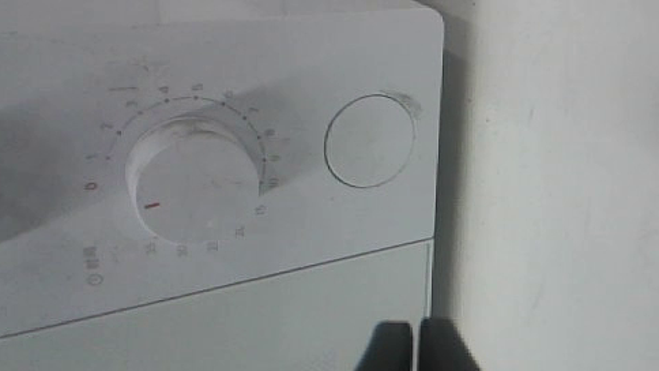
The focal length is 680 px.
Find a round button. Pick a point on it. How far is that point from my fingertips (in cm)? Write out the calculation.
Where the fingertips would meet: pixel (411, 369), depth ≈ 12.0 cm
Round button: pixel (372, 132), depth ≈ 24.5 cm
Ahead = object depth - fingertip depth = 24.5 - 12.0 = 12.5 cm
Right of the fingertips ≈ -1.4 cm
Down from the fingertips ≈ -5.3 cm
Straight-line distance = √(ahead² + right² + down²) = √(12.5² + (-1.4)² + (-5.3)²) = 13.6 cm
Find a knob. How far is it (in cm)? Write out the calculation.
Position in the image: (189, 171)
Edges: (133, 203), (251, 157)
Size in the image = √((251 - 133)² + (203 - 157)²) = 127 px
True size ≈ 3.6 cm
Distance = focal length × true size / size in the image = 680 × 3.6 / 127 = 19.3 cm
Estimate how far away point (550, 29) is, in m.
0.218
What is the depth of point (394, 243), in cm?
27.0
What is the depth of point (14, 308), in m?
0.212
